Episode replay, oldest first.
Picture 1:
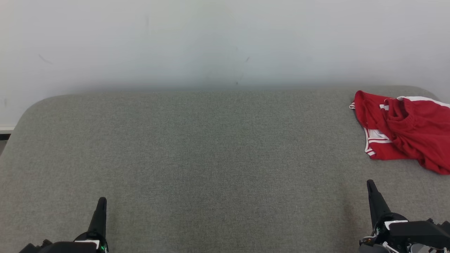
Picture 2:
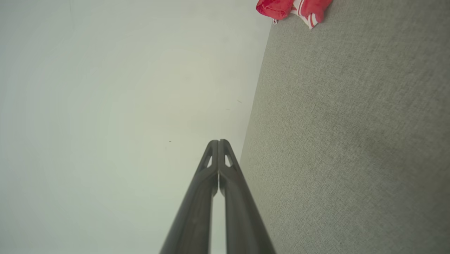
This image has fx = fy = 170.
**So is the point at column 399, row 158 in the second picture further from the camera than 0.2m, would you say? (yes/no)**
no

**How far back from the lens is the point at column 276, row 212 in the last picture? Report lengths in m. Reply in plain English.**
About 0.27m from the camera.

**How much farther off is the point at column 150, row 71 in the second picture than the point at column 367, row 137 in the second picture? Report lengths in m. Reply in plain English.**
Around 0.41m, I think.

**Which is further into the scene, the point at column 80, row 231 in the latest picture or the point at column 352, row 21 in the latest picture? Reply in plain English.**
The point at column 80, row 231 in the latest picture is further away.

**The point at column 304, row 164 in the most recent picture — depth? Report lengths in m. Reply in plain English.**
The depth is 0.21m.

